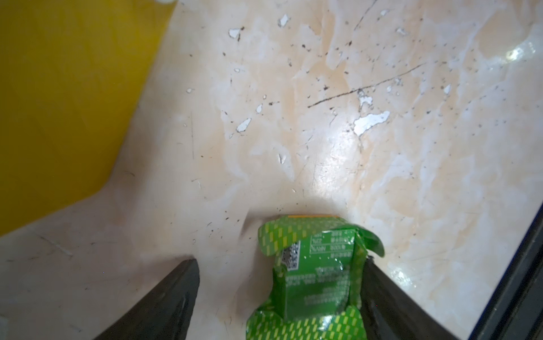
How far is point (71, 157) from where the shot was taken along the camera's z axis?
0.06 m

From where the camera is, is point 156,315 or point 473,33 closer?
point 156,315

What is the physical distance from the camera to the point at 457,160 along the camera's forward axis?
0.11 m

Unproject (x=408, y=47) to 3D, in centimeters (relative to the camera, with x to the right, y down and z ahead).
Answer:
(7.1, -5.7, 10.0)

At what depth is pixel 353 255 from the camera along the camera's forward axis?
8.9cm

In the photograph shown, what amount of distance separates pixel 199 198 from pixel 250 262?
0.04 m

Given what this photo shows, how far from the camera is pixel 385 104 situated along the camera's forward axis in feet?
0.34

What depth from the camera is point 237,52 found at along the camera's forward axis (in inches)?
3.48

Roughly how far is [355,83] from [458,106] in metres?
0.07

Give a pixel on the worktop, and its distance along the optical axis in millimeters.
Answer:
(323, 132), 99 millimeters

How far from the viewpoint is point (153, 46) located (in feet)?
0.26

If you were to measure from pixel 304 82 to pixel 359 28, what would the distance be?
0.04 m

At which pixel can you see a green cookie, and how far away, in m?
[317, 279], 0.089 m

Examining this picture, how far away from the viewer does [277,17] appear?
89mm

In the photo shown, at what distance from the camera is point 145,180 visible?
90 millimetres

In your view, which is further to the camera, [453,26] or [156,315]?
[453,26]

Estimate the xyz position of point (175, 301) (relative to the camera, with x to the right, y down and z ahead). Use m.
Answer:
(-0.041, 0.054, 0.079)

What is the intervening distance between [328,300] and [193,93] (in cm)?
11.1

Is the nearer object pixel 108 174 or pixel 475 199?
pixel 108 174
